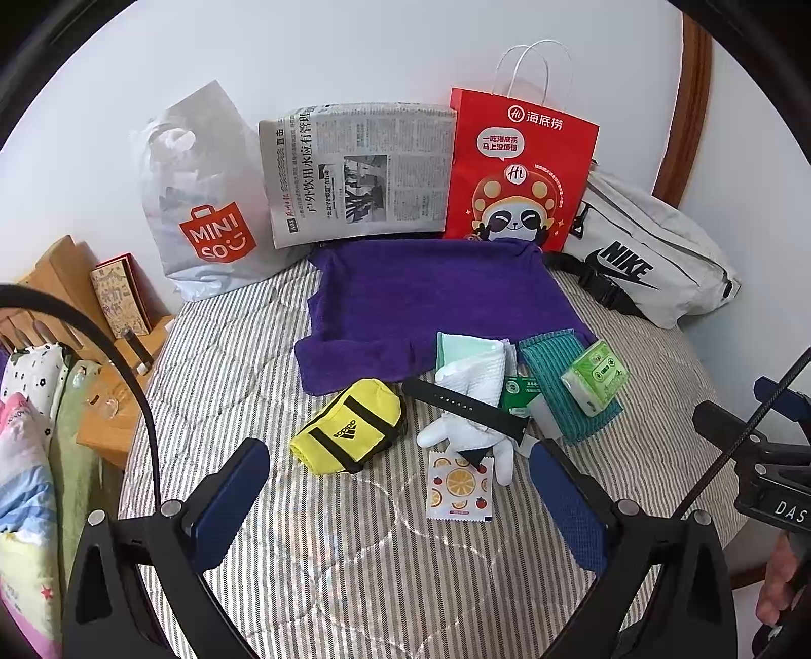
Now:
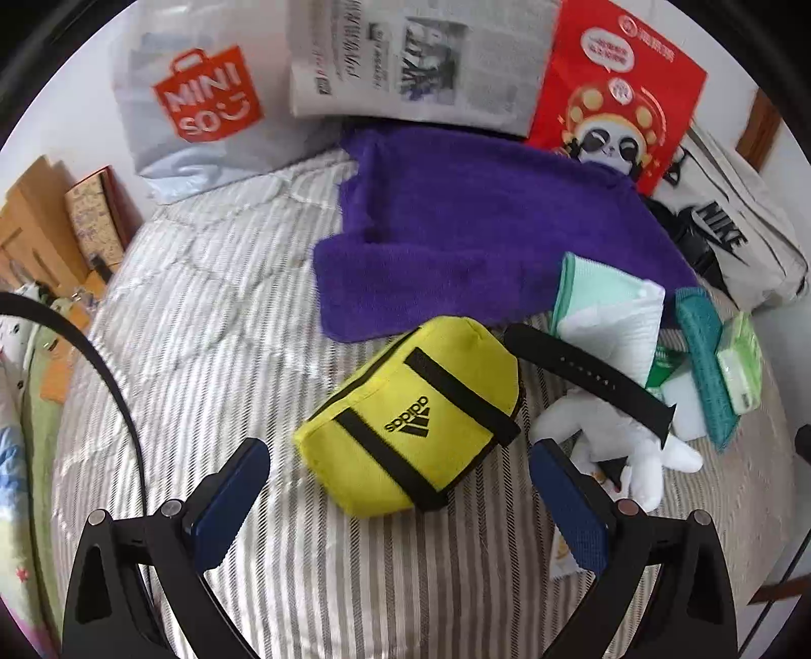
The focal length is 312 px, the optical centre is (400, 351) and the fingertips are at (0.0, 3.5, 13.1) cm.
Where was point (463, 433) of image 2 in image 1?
[370, 435]
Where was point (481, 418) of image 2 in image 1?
[380, 428]
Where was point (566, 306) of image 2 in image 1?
[442, 363]
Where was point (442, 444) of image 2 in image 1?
[360, 441]
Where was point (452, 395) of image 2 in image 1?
[367, 418]
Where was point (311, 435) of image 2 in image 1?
[297, 441]
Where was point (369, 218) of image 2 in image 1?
[325, 325]
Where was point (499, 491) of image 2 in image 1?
[398, 467]
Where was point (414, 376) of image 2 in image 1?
[348, 410]
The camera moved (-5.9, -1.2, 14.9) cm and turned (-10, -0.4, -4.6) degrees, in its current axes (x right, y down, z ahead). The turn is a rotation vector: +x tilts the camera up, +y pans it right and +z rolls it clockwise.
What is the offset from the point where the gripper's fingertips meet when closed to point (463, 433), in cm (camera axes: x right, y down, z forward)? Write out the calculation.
Match in image 1: (370, 435)
Lens distortion: small
Corrected for the turn = (370, 435) rotated by (10, 0.4, 4.6) degrees = (369, 376)
Shift in x = 369 - 463 = -94 px
Pixels from centre = 369 - 400 = -31 px
Depth = (focal length * move right - pixels from centre * move ahead) / shift = (312 * (-5.9) - (-31) * 14.9) / (-94) = (-1840.8 - (-461.9)) / (-94) = -1378.9 / (-94) = 14.7 cm
Right of the camera = (x - centre x) * depth / focal length = (463 - 400) * 14.7 / 312 = 3.0 cm
Down from the camera = (y - centre y) * depth / focal length = (433 - 351) * 14.7 / 312 = 3.9 cm
Offset = (right, down, depth) - fingertips = (3.0, 3.9, 14.7) - (0.0, 3.5, 13.1) = (3.0, 0.4, 1.6) cm
Between the fingers? maybe
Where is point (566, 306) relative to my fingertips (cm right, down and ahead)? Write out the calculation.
Match in image 1: (442, 363)
Lens distortion: too large to triangulate
Depth ~ 17.3 cm
Right of the camera ~ 10.3 cm
Down from the camera ~ -2.8 cm
Offset = (right, down, depth) - fingertips = (10.3, -2.8, 17.3) - (0.0, 3.5, 13.1) = (10.3, -6.3, 4.2) cm
Between the fingers? no
